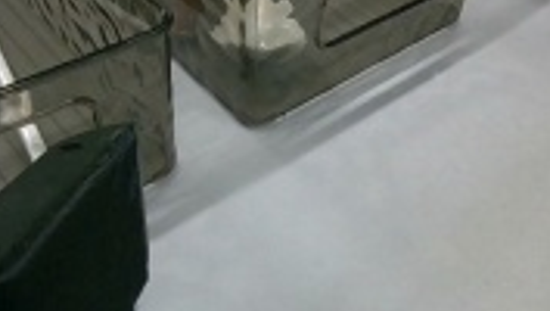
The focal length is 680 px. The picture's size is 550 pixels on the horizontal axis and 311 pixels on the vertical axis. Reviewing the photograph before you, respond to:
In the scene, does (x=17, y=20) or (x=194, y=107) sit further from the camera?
(x=17, y=20)

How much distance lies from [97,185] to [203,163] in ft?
0.686

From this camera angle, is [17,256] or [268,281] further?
[268,281]

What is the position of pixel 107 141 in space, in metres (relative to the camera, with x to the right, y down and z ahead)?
(-0.021, -0.002, 0.091)

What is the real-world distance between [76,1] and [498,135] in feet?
0.657

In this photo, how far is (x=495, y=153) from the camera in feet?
0.989

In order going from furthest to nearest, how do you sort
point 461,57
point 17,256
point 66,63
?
point 461,57, point 66,63, point 17,256

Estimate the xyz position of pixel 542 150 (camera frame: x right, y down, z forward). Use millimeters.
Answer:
(125, -2, 305)

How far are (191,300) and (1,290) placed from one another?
0.617 feet

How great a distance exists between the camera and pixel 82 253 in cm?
7.9

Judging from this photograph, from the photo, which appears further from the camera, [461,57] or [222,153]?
[461,57]

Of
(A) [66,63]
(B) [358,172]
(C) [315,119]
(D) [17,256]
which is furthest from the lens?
(C) [315,119]

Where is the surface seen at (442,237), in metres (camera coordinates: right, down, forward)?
(0.068, 0.033, 0.270)

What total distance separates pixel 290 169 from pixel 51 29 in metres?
0.143

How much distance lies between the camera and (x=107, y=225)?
86 mm

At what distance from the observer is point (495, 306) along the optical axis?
25.0cm

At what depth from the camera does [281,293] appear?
252mm

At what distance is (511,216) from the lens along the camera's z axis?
278 mm

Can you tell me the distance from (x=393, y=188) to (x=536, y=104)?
97 millimetres

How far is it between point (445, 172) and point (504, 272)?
0.053 m

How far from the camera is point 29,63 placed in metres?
0.325

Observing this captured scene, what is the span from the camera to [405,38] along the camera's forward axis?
0.339 m

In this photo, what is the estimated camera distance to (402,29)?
0.331 metres
